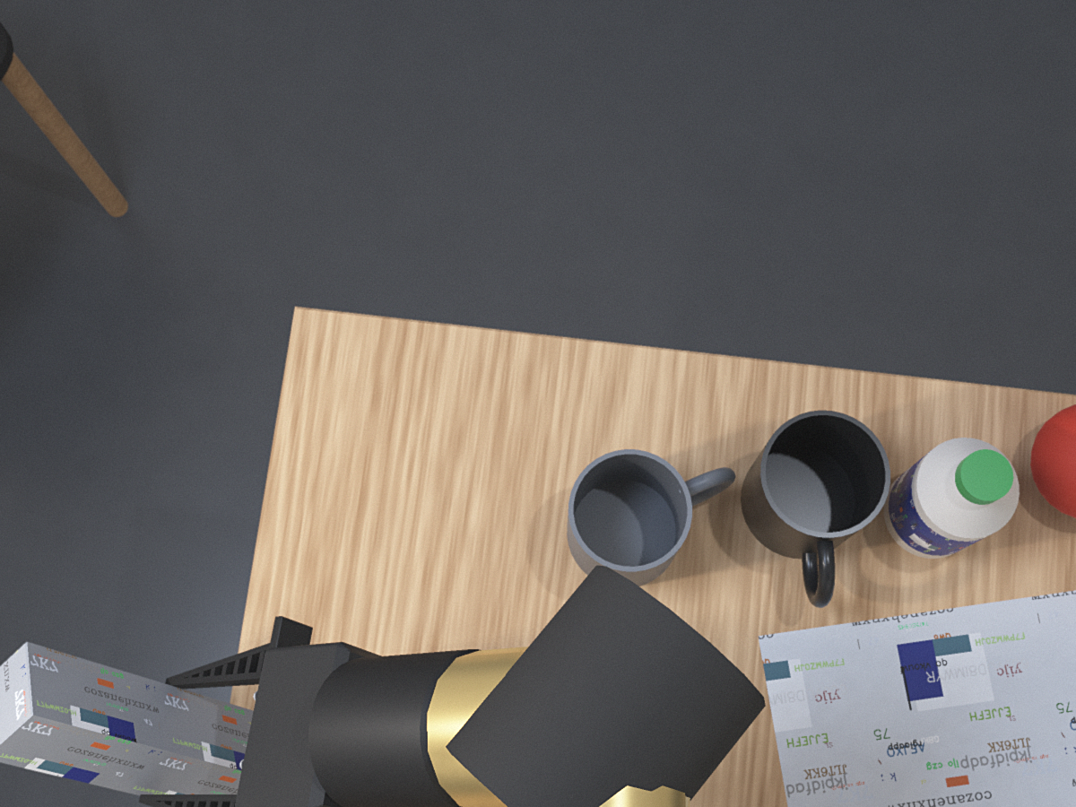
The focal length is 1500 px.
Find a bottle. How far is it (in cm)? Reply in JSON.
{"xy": [951, 498], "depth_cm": 87.2}
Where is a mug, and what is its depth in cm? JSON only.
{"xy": [815, 492], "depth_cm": 98.1}
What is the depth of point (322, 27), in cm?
201.3
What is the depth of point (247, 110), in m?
1.985
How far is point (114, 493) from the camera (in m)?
1.867
